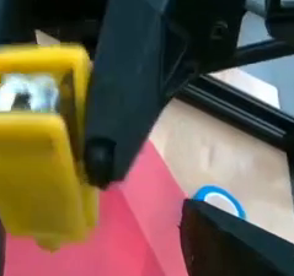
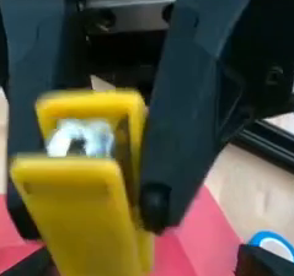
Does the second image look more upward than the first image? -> yes
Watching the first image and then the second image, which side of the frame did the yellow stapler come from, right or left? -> left
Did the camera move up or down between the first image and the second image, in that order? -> up
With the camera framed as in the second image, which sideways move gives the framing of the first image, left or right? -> right
